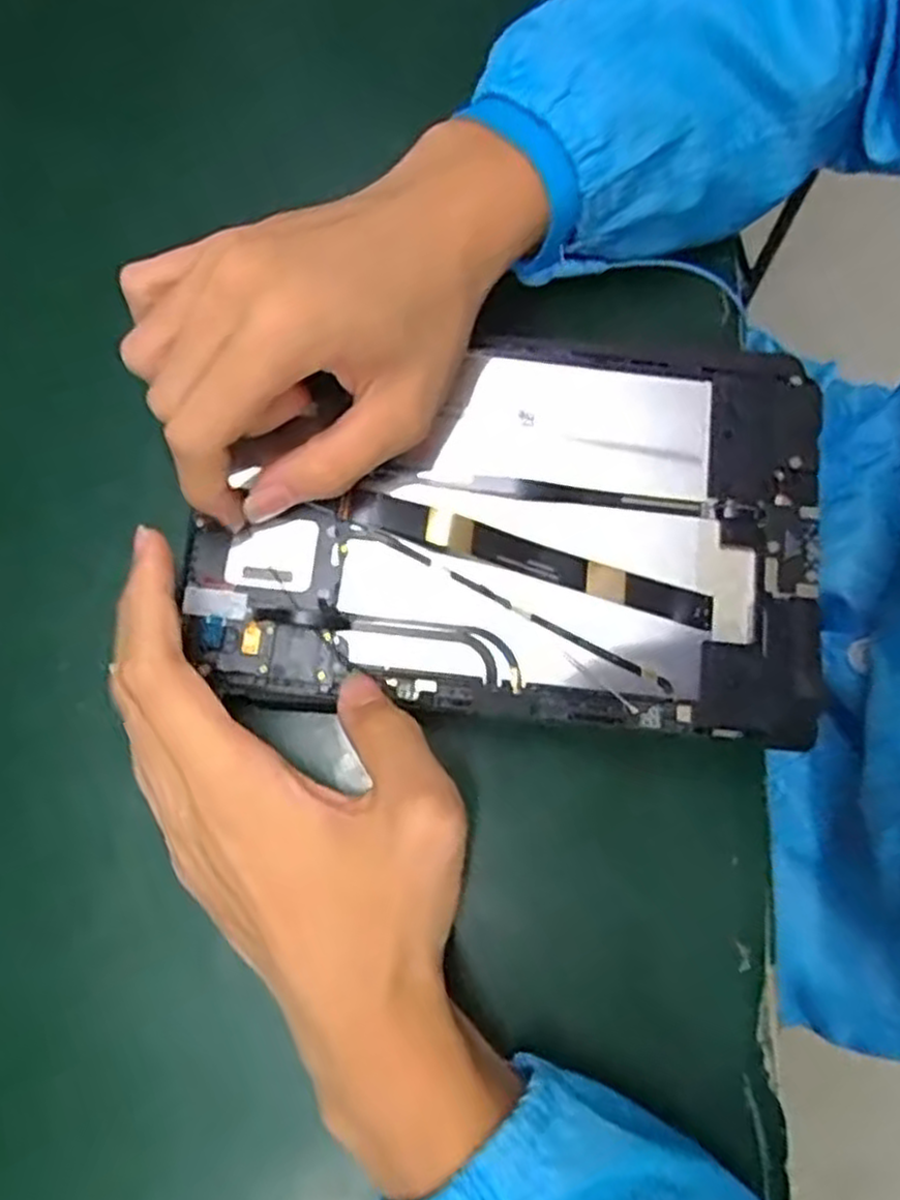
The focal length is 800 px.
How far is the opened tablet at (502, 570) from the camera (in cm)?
31.2
